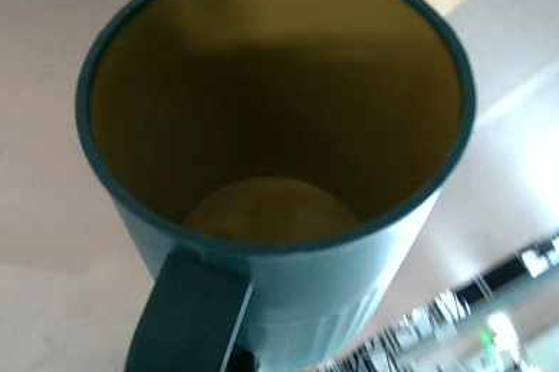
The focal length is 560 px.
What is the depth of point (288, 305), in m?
0.12
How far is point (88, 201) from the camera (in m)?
0.63
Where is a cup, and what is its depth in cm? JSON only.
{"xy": [279, 131], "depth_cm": 18.4}
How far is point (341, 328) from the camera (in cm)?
14.4
